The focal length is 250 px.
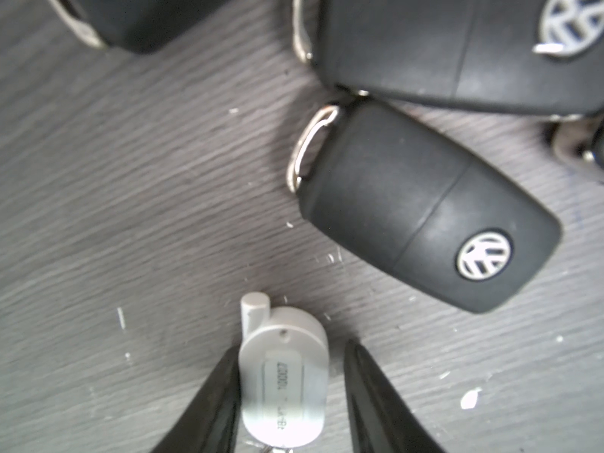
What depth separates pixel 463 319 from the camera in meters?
0.090

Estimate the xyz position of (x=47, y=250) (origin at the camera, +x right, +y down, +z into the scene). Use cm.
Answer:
(-8.0, 0.7, 7.6)

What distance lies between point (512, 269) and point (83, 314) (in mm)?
130

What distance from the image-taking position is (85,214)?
72mm

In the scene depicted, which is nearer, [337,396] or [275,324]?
[275,324]

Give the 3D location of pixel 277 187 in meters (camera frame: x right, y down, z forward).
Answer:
(-0.007, -0.010, 0.071)

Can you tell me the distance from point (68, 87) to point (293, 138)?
0.058 metres

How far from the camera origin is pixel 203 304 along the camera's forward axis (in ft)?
0.278

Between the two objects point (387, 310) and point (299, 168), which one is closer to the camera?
point (299, 168)

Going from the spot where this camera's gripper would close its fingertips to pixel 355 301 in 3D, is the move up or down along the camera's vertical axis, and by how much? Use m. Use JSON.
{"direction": "up", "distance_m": 0.024}

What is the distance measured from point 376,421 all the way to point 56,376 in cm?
11.7

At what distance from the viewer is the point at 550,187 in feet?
0.242

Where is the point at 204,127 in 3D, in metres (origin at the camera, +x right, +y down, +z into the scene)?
(-0.026, -0.025, 0.065)

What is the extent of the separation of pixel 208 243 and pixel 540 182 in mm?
96

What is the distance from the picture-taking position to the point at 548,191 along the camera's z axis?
0.074 metres

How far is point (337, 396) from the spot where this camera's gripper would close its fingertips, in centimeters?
2.4

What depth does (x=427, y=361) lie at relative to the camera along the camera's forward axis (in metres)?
0.097

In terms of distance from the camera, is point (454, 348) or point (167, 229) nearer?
point (167, 229)

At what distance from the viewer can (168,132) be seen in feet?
0.213

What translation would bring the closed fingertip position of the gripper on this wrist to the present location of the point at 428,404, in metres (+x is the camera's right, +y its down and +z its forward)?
(0.054, 0.019, 0.009)

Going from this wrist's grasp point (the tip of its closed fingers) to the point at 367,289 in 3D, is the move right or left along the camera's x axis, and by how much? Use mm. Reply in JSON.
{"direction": "right", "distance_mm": 26}

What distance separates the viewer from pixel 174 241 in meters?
0.076

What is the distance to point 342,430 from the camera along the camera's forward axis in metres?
0.110

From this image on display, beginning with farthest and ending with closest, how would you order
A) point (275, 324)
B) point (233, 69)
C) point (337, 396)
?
1. point (337, 396)
2. point (275, 324)
3. point (233, 69)

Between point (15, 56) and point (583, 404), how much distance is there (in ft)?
0.705

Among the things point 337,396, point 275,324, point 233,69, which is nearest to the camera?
point 233,69
